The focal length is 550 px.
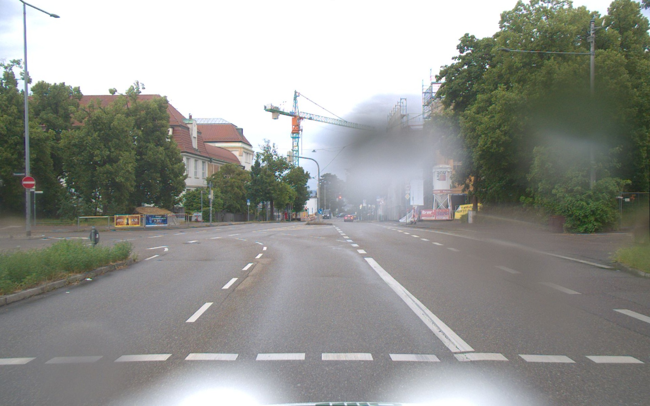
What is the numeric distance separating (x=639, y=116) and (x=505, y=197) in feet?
34.2

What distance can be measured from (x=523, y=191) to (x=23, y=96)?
4152 cm

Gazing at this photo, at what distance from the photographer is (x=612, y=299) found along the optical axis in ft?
30.9

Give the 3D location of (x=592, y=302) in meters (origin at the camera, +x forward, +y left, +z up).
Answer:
(9.18, -4.40, -1.65)

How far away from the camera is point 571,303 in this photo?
9120 millimetres

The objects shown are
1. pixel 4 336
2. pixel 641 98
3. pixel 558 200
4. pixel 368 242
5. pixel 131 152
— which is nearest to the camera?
pixel 4 336

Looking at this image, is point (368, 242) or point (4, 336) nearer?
point (4, 336)

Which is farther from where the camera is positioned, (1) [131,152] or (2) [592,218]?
(1) [131,152]

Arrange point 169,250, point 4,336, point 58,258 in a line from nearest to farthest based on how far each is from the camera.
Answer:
point 4,336, point 58,258, point 169,250

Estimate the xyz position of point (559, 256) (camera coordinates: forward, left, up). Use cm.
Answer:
(1689, -707, -168)

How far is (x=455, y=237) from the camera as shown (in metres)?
27.1

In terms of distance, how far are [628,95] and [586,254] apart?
21020 millimetres

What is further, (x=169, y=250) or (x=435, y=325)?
(x=169, y=250)

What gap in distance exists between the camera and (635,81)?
3657 cm

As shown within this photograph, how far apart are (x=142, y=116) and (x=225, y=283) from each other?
1833 inches

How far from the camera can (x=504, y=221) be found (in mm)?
39476

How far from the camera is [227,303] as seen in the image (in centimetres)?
860

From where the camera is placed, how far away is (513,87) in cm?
3569

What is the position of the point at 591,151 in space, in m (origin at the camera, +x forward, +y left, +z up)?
(30.14, -14.43, 2.56)

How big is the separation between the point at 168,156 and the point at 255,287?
165 ft

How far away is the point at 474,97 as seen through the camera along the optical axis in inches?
1564

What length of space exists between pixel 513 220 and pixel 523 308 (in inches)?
1195

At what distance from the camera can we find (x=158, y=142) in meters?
57.2
